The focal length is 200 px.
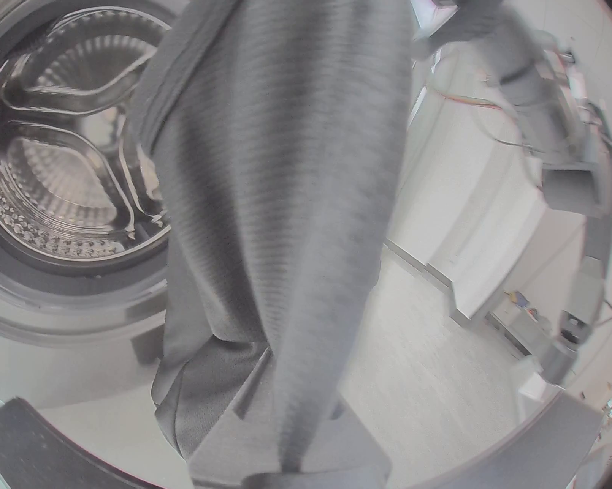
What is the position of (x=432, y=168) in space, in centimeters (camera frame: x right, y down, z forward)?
(137.7, -80.6, 186.5)

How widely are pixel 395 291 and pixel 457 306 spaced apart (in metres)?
0.628

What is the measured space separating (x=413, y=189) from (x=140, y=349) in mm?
2436

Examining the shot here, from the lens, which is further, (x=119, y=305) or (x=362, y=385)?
(x=362, y=385)

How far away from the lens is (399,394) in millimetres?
614

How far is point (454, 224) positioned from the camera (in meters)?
1.906

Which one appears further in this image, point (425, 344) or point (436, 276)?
point (436, 276)

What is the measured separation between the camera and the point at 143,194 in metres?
0.371

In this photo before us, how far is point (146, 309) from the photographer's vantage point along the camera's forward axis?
0.710 ft

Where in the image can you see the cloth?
(285,179)

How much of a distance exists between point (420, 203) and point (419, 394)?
75.21 inches

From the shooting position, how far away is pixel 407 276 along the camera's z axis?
1782mm

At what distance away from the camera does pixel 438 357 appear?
0.901 m

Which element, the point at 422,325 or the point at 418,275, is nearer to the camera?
the point at 422,325

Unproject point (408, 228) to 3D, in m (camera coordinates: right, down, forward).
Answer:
(1.177, -0.181, 2.146)

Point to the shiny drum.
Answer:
(64,170)

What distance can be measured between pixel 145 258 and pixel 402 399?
90.3cm

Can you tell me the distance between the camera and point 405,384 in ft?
2.186

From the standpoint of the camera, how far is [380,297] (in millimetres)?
1190
